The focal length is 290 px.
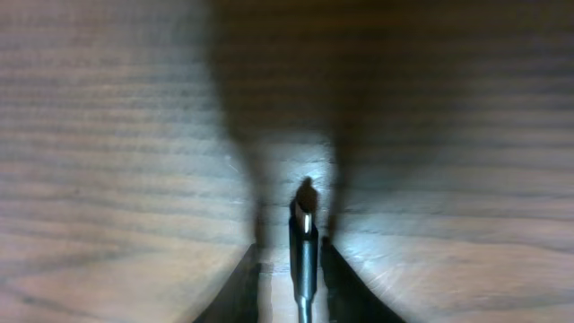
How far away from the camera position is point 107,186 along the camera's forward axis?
0.288 feet

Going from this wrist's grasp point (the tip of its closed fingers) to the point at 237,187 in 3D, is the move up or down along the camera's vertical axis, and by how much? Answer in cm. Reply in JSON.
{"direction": "up", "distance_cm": 2.7}

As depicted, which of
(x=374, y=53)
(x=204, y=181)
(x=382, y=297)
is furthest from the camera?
(x=382, y=297)

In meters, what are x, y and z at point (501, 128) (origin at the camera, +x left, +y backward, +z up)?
(-0.047, -0.062, 0.007)

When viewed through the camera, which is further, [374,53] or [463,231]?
[463,231]

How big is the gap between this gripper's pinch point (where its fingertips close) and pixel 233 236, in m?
0.019

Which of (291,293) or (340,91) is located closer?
(340,91)

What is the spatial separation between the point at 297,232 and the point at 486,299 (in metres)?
0.073

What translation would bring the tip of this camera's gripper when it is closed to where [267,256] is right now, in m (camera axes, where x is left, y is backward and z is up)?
(0.006, -0.005, 0.002)

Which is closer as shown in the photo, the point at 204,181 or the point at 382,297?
the point at 204,181

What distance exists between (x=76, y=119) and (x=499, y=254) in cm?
12.4

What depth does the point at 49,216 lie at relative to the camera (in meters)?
0.101

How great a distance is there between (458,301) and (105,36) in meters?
0.133

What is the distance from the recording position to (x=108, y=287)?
5.08 inches

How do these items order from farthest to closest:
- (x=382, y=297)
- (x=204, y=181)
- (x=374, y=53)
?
(x=382, y=297), (x=204, y=181), (x=374, y=53)

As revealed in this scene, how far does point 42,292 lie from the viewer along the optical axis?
14.0 cm

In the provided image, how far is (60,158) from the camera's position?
0.083 metres

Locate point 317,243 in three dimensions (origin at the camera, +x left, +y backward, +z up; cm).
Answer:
(-1.1, -9.2, -2.6)

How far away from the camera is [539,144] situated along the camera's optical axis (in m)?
0.063

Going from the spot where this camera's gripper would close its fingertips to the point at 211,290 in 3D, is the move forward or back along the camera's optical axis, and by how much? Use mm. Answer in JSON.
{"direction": "forward", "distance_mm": 25}

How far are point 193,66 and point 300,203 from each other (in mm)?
45

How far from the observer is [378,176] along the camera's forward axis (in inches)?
2.90

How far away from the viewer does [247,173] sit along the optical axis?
7.8 centimetres

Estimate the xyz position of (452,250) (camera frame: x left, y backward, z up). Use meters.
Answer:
(-0.051, -0.087, -0.027)

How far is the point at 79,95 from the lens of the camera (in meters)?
0.069

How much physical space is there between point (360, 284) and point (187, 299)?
91 mm
